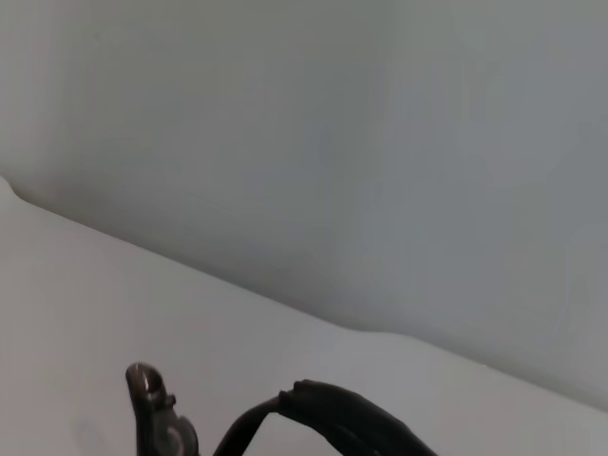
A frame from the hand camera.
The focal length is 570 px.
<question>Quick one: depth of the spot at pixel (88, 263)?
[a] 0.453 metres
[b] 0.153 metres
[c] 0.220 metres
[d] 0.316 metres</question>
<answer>[a] 0.453 metres</answer>
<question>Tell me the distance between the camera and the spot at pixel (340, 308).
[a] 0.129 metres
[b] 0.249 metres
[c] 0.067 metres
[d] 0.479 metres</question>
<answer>[d] 0.479 metres</answer>
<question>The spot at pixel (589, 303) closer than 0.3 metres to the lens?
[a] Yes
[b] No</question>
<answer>[b] No</answer>
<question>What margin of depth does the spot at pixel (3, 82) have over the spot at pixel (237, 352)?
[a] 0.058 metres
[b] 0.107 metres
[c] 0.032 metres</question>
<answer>[b] 0.107 metres</answer>
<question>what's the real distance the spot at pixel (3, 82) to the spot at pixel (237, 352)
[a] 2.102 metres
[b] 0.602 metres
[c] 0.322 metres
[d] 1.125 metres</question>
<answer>[c] 0.322 metres</answer>
